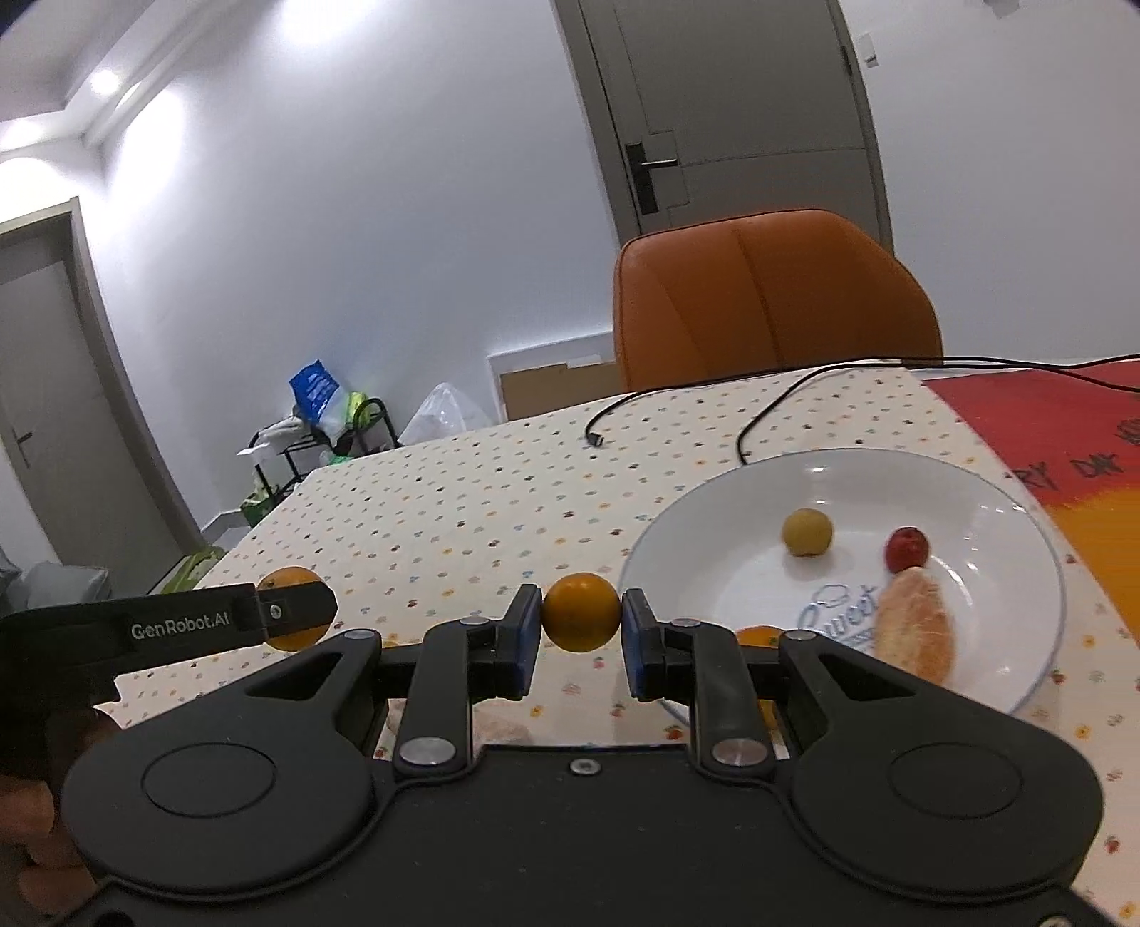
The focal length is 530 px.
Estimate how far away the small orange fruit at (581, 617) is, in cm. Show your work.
Actual span ~ 2.1 cm
Opposite edges: (581, 572), (581, 652)
Span in pixels = 652 - 572 = 80 px
Distance = focal length * actual span / span in pixels = 530 * 2.1 / 80 = 13.9 cm
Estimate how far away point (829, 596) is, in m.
0.242
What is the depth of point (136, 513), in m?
2.003
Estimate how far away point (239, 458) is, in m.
2.193
